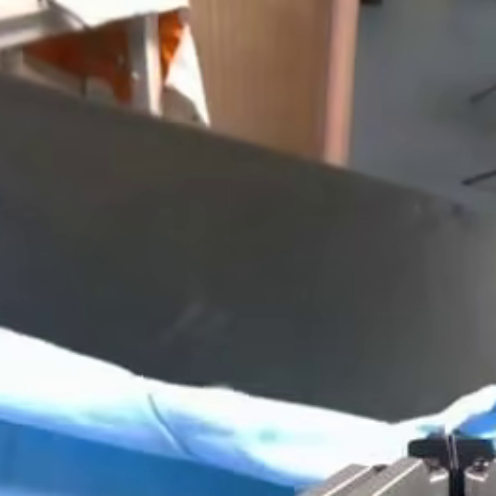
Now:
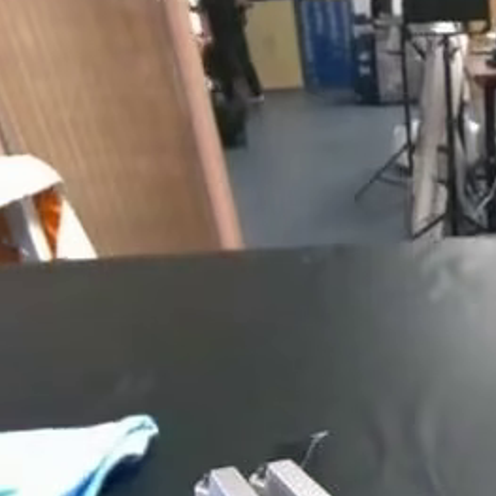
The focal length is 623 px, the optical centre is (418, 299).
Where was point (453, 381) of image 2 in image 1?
out of view
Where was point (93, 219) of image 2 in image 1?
[210, 52]
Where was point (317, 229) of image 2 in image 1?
[424, 121]
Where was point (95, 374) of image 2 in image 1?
[165, 282]
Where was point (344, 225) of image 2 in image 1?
[451, 126]
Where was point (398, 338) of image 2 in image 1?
out of view
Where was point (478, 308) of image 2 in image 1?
out of view
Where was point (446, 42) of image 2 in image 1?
out of view
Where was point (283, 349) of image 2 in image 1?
[368, 324]
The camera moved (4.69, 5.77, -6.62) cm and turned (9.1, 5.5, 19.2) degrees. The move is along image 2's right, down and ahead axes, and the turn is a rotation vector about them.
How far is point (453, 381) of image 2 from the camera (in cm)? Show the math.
Match in image 1: out of view, so can't triangulate
Estimated depth ≈ 40.6 cm
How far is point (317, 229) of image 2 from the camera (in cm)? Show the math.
Match in image 1: (424, 121)
Lens distortion: small
Corrected for the turn = (424, 121) rotated by (-9.1, -5.5, -19.2) degrees = (324, 239)
Disparity in y = 239 - 229 = 10 px
Pixels from centre = 239 - 299 = -60 px
Depth = (focal length × move down - pixels from centre × move ahead) / disparity = (623 × 5.77 - (-60) × (-6.62)) / 10 = (3594.71 - 397.2) / 10 = 3197.51 / 10 = 319.8 cm
